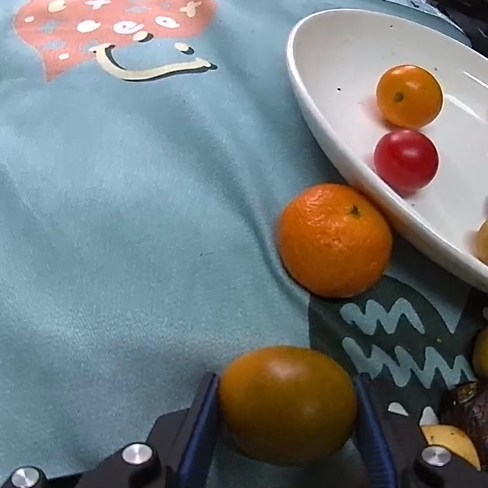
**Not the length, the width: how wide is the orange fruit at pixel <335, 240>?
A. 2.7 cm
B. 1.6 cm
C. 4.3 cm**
C. 4.3 cm

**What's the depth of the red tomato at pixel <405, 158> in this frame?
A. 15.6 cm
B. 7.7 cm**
A. 15.6 cm

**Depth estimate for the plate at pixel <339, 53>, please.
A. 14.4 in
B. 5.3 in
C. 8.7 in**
C. 8.7 in

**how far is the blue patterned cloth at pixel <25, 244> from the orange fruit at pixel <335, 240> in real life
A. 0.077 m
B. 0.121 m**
B. 0.121 m

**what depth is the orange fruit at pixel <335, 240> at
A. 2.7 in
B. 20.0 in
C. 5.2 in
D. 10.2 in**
C. 5.2 in

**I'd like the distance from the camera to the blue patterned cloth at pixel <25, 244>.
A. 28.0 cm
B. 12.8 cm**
B. 12.8 cm

